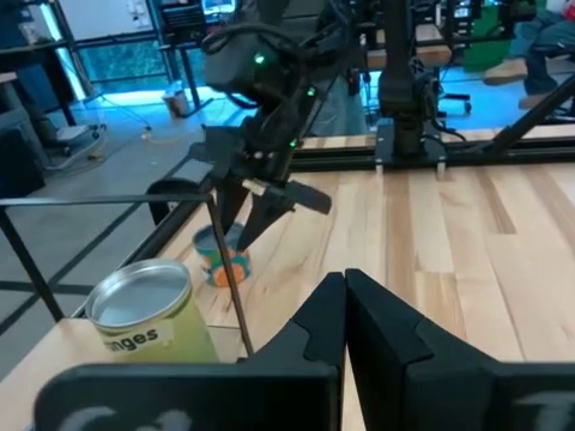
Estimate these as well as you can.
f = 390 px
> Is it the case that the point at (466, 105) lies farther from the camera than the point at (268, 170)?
Yes
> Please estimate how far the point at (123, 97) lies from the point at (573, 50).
Looks like 15.9 ft.
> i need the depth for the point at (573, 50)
Depth: 9.6 ft.
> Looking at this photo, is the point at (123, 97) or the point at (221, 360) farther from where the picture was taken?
That's the point at (123, 97).
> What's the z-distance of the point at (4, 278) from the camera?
It's about 7.3 ft away.
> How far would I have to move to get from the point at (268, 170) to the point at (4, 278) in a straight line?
Somewhere around 8.0 ft.
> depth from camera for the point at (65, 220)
Roughly 9.2 ft from the viewpoint.
